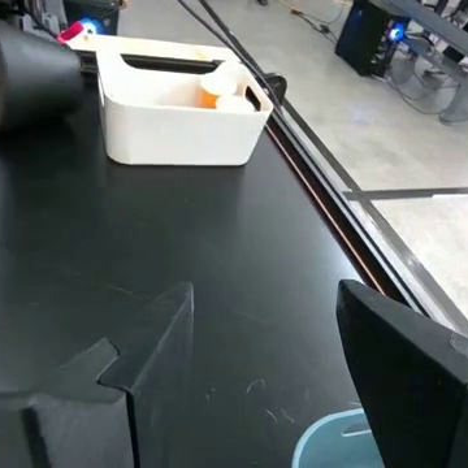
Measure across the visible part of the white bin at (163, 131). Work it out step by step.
Real span ≈ 18.0 cm
Opposite edges: (103, 106), (265, 125)
Span in pixels = √((265 − 103)² + (125 − 106)²) = 163 px
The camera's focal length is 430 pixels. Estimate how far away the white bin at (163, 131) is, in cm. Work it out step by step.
Depth = focal length × real span ÷ span in pixels = 430 × 18.0 ÷ 163 = 47.5 cm
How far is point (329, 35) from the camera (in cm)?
404.6
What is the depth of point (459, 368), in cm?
6.3
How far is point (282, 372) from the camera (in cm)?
34.2
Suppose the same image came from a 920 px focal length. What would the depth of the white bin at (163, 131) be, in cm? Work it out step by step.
Depth = focal length × real span ÷ span in pixels = 920 × 18.0 ÷ 163 = 101.6 cm
